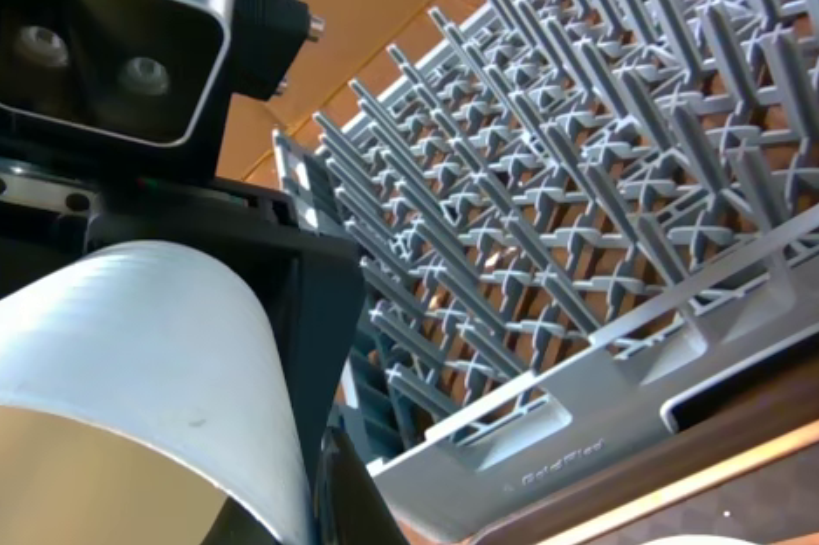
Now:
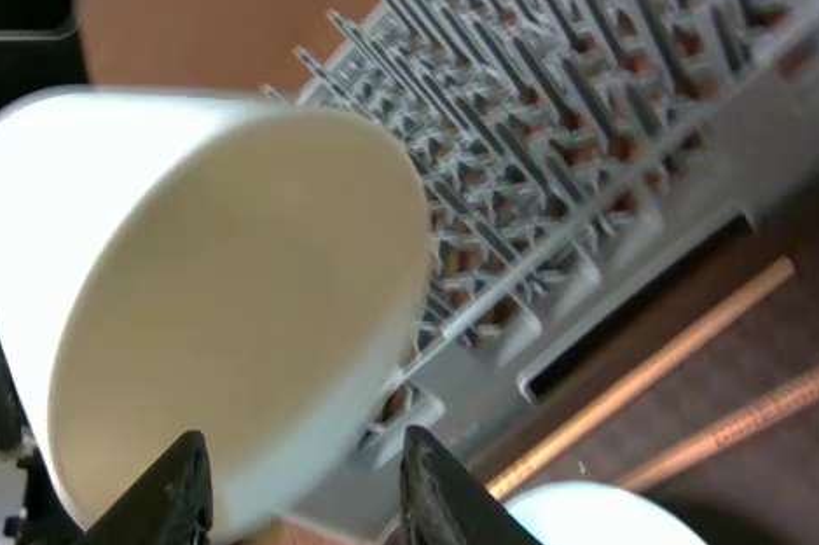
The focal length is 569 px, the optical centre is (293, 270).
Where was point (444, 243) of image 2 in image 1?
[577, 235]
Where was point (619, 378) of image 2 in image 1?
[789, 419]
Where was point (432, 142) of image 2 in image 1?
[573, 122]
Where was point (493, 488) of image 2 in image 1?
[608, 513]
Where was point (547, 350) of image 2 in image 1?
[706, 374]
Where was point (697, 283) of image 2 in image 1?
out of view
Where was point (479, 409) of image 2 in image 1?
[608, 426]
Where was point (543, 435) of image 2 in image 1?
[680, 467]
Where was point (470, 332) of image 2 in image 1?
[619, 342]
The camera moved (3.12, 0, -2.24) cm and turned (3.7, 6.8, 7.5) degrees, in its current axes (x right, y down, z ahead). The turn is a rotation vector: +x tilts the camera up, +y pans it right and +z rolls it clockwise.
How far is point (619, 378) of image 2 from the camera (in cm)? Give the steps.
Match in image 1: (789, 419)
Lens distortion: small
Corrected for the turn = (789, 419) rotated by (-3.7, -6.8, -7.5) degrees = (703, 386)
Disparity in x = 703 - 619 = 84 px
Pixels from centre = 703 - 293 = 410 px
Depth = (focal length * move right - pixels from centre * move ahead) / disparity = (569 * 3.12 - 410 * (-2.24)) / 84 = (1775.28 - (-918.4)) / 84 = 2693.68 / 84 = 32.1 cm
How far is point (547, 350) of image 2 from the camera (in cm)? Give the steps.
Match in image 1: (706, 374)
Lens distortion: small
Corrected for the turn = (706, 374) rotated by (-3.7, -6.8, -7.5) degrees = (626, 356)
Disparity in x = 626 - 547 = 79 px
Pixels from centre = 626 - 293 = 333 px
Depth = (focal length * move right - pixels from centre * move ahead) / disparity = (569 * 3.12 - 333 * (-2.24)) / 79 = (1775.28 - (-745.92)) / 79 = 2521.2 / 79 = 31.9 cm
